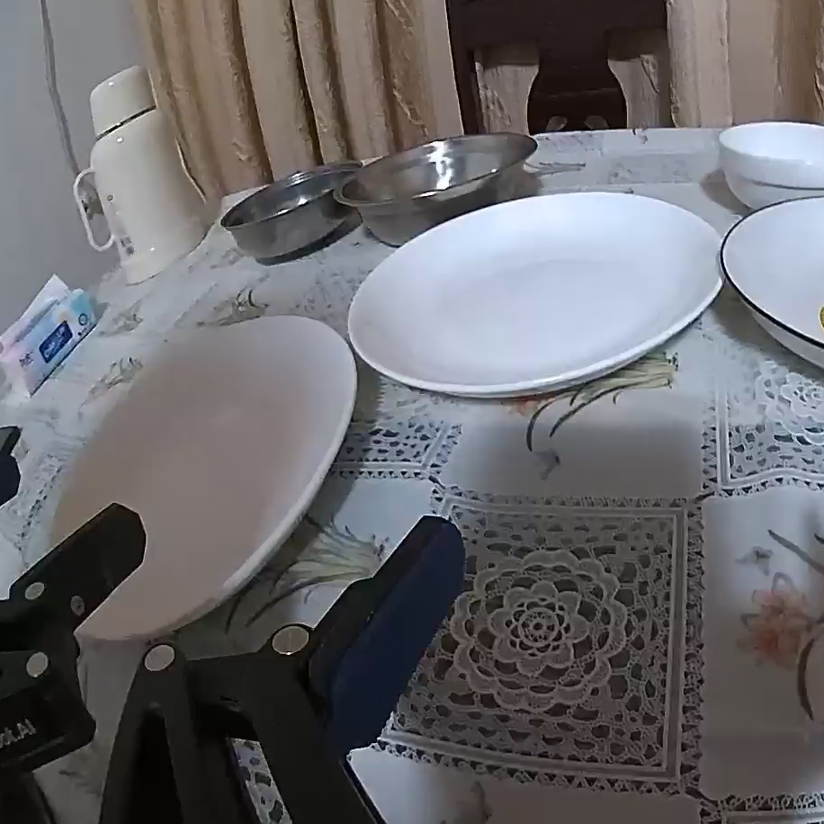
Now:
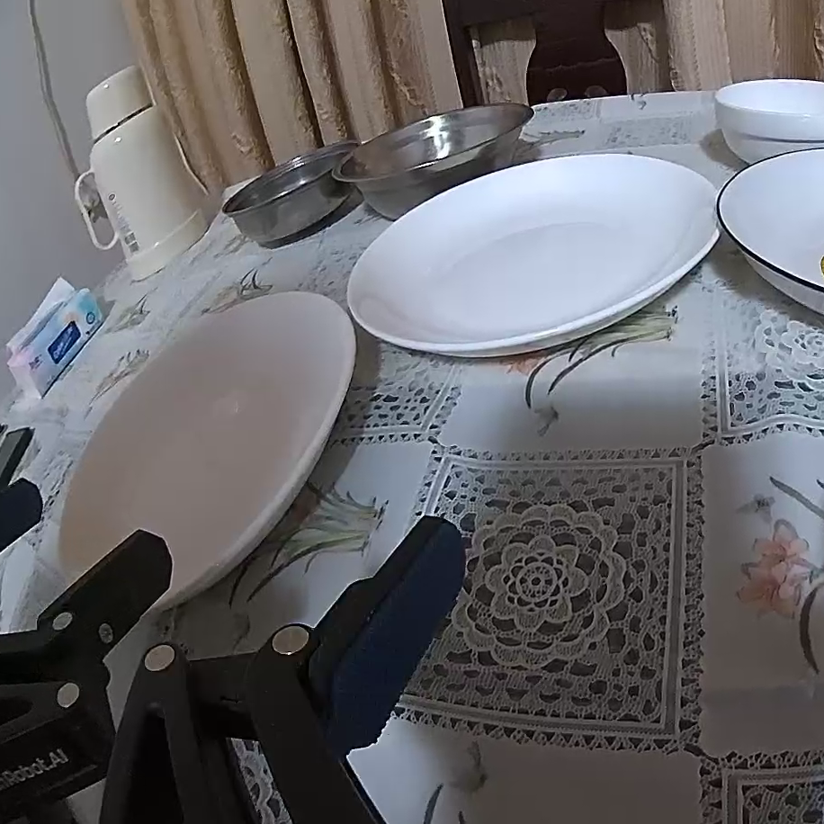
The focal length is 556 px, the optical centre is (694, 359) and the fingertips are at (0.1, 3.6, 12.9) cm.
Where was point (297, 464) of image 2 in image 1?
[300, 492]
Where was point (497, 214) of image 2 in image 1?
[500, 249]
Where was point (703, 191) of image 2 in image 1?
[707, 237]
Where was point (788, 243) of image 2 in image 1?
[789, 292]
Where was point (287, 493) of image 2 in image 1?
[287, 522]
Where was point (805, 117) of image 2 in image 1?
[807, 164]
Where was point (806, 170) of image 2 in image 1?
[808, 219]
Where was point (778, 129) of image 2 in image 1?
[781, 175]
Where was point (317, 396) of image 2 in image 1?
[319, 423]
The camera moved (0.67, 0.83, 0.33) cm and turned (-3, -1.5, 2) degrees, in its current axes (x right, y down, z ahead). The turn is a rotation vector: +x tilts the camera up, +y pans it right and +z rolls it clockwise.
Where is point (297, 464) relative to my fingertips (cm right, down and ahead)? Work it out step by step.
Same point in image 1: (300, 492)
Lens distortion: large, but it has little effect on this depth
Corrected for the turn = (300, 492) rotated by (3, 1.5, -2) degrees = (330, 472)
Disparity in x = 330 - 297 = 33 px
Pixels from centre = 330 - 694 = -364 px
Depth = (focal length * move right - pixels from centre * move ahead) / disparity = (556 * 0.67 - (-364) * 0.33) / 33 = (372.52 - (-120.12)) / 33 = 492.64 / 33 = 14.9 cm
Right of the camera ≈ -13.3 cm
Down from the camera ≈ 3.5 cm
From the fingertips = (right, down, depth) - fingertips = (-13.3, 3.5, 14.9) - (0.1, 3.6, 12.9) = (-13.4, -0.1, 2.0) cm
Between the fingers? no
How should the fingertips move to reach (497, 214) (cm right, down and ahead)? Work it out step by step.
Same point in image 1: (500, 249)
Lens distortion: too large to triangulate
Depth by eye ≈ 32.6 cm
Right of the camera ≈ -12.4 cm
Down from the camera ≈ -9.1 cm
From the fingertips = (right, down, depth) - fingertips = (-12.4, -9.1, 32.6) - (0.1, 3.6, 12.9) = (-12.5, -12.7, 19.7) cm
Between the fingers? no
